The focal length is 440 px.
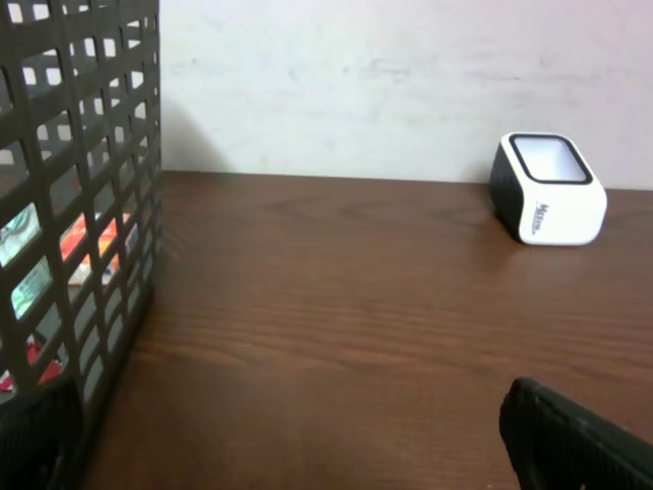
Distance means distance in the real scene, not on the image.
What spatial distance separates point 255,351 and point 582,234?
37.4 cm

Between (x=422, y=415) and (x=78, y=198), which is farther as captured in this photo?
(x=422, y=415)

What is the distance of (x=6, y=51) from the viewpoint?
5.01 inches

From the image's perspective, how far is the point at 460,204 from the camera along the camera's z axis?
570 millimetres

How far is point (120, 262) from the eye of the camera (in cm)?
26.2

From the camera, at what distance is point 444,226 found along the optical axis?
0.517 meters

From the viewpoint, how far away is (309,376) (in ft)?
1.030

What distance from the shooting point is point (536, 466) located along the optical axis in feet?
0.288

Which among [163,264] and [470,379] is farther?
[163,264]

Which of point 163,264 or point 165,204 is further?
point 165,204

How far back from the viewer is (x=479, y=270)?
0.445 meters

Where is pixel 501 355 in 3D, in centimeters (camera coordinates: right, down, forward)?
(13.2, 8.5, 34.7)

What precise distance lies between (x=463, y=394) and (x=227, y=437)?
0.530 feet

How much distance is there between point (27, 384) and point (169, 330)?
186 millimetres

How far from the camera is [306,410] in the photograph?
28.9cm

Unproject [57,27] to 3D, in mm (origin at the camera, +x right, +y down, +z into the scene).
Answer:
(-101, -82, 157)

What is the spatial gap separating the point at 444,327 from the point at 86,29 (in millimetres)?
317

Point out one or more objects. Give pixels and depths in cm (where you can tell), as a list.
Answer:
- scanner (548, 191): 47.1 cm
- basket wall (14, 164)
